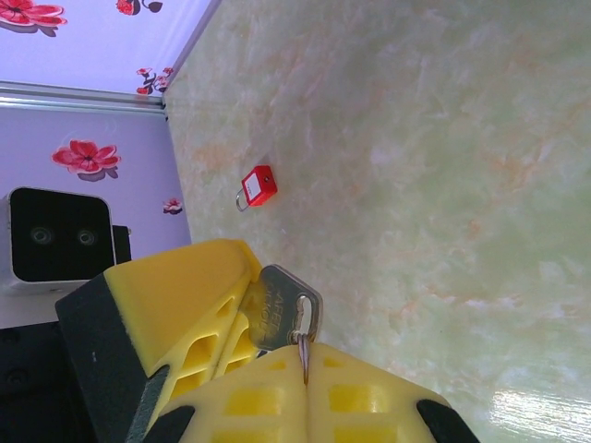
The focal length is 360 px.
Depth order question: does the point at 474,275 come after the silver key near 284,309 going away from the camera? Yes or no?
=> yes
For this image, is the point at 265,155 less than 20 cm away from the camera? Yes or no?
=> no
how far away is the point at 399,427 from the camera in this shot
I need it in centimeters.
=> 5.8
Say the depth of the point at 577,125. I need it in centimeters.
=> 21.3
